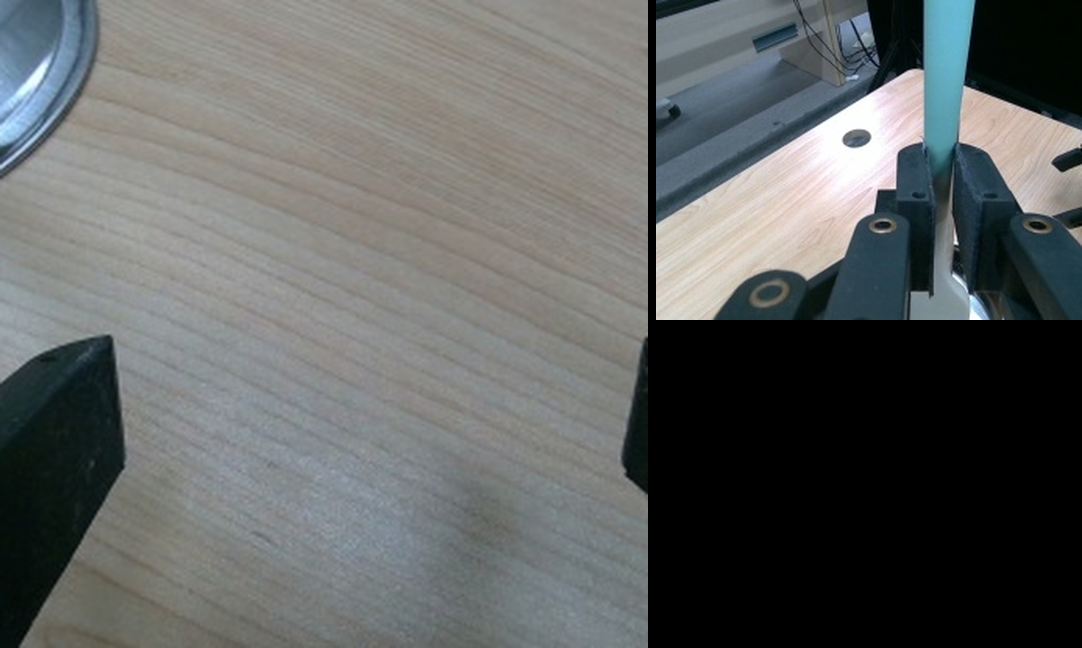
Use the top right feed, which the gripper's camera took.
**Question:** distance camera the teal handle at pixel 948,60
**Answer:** 0.081 metres

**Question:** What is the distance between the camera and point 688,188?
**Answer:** 1.440 metres

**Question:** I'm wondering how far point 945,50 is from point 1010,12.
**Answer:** 1.142 metres

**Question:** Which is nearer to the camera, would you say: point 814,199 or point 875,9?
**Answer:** point 814,199

